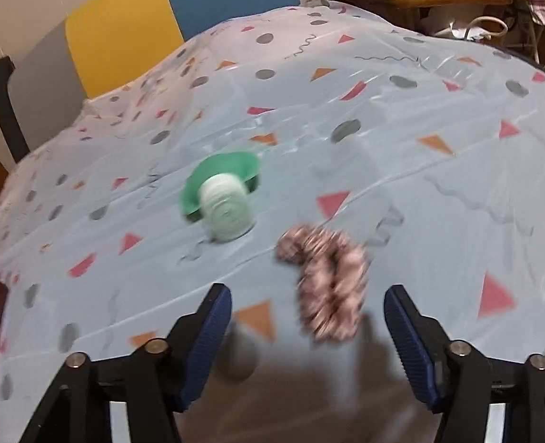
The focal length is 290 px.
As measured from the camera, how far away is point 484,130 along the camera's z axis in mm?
202

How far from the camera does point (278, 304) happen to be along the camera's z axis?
0.170 m

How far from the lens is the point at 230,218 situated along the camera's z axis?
8.16 inches

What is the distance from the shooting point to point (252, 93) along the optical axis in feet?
1.148

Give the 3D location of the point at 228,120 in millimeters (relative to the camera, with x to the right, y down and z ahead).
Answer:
(-52, -114, 319)

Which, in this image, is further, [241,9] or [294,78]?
[241,9]

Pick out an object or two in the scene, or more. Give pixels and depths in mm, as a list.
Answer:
- small green-capped bottle [224, 200]: 202 mm
- pink-and-white scrunchie [331, 282]: 148 mm

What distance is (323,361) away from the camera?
139 millimetres

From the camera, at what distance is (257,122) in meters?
0.304

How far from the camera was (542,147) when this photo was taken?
16.8 centimetres

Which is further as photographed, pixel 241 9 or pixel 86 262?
pixel 241 9

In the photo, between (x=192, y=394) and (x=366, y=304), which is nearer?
(x=192, y=394)

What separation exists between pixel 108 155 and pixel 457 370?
0.483 m

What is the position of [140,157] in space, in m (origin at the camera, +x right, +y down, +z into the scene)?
(-0.178, -0.083, 0.356)

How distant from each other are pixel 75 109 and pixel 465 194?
1091mm

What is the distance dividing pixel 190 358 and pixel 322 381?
0.085 meters

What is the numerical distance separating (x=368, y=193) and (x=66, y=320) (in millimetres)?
285

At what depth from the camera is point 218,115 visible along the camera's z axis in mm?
326
